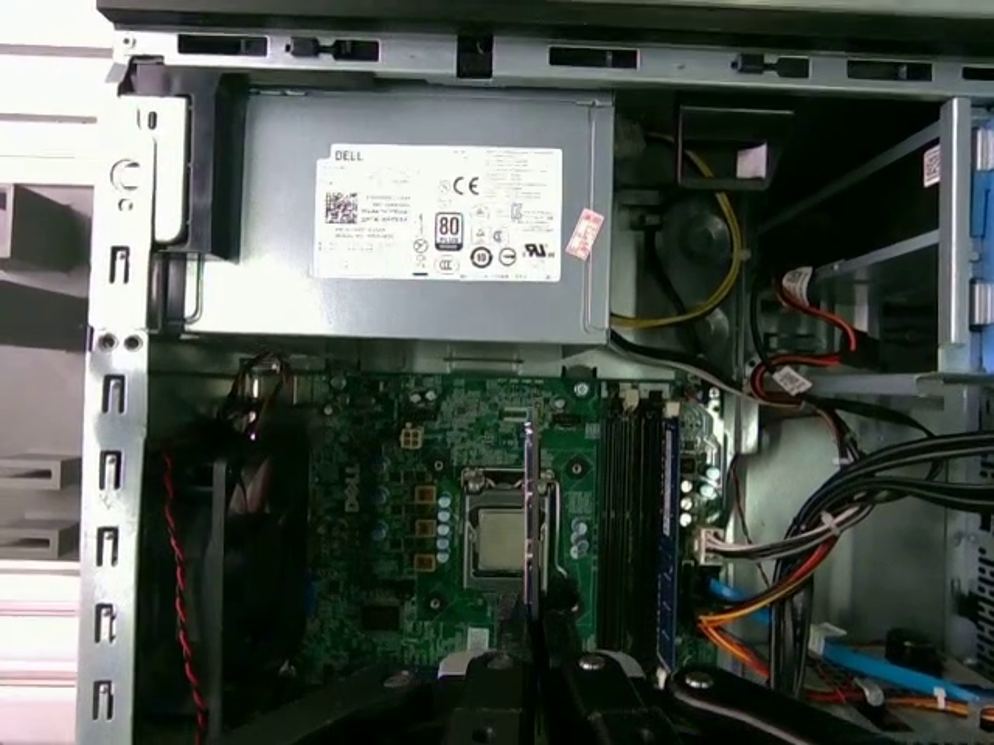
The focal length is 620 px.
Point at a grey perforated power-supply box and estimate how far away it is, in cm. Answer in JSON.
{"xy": [409, 213], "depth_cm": 19.3}
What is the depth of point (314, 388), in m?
0.332
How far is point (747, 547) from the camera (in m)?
0.295
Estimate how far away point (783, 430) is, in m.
0.352
